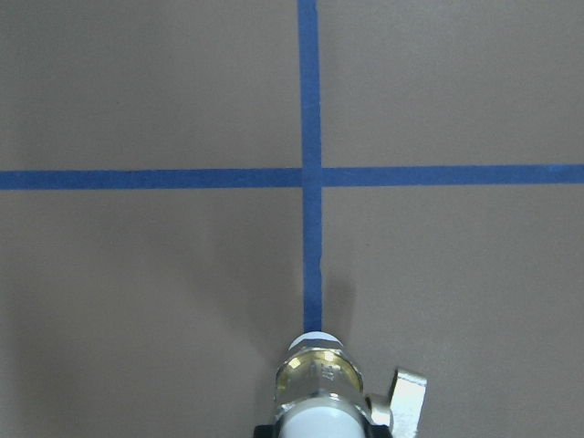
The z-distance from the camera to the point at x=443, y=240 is 22.3cm.
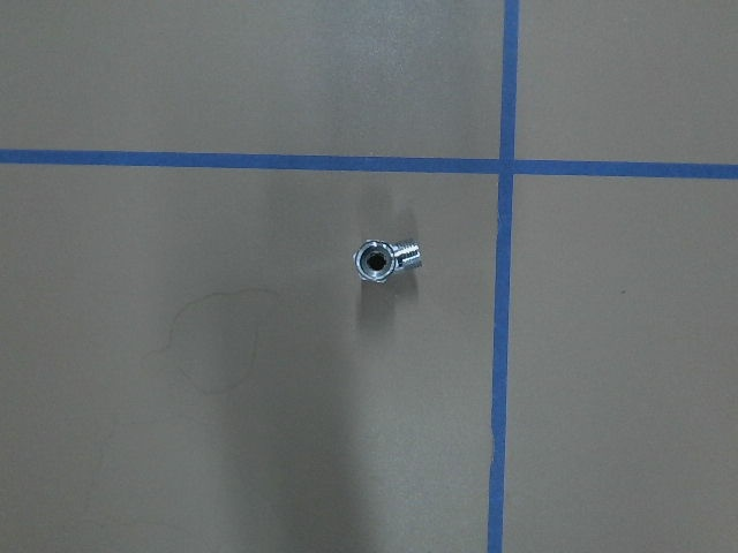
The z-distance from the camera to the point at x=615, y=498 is 36.4cm.
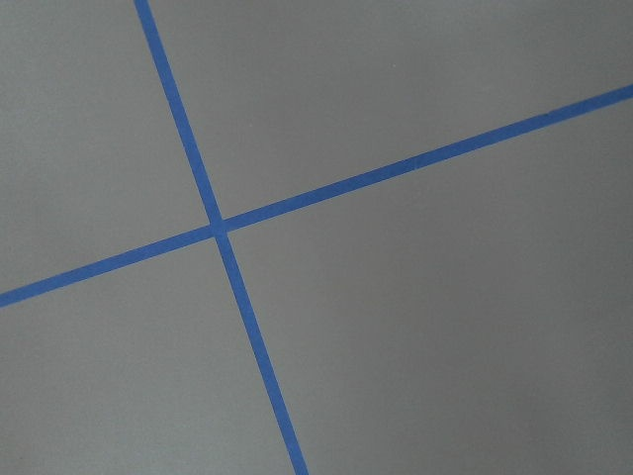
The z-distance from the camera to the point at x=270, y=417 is 36.6cm.
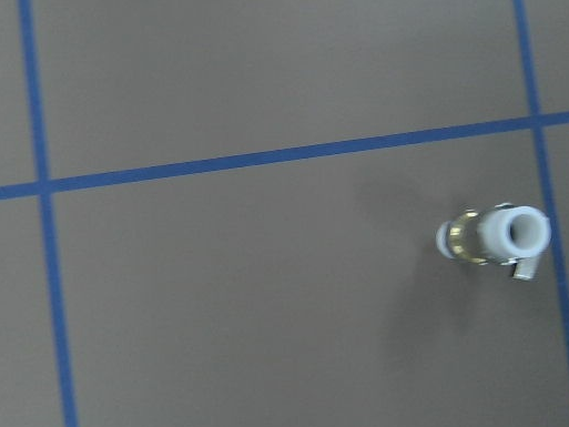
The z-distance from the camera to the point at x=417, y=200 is 42.9cm.
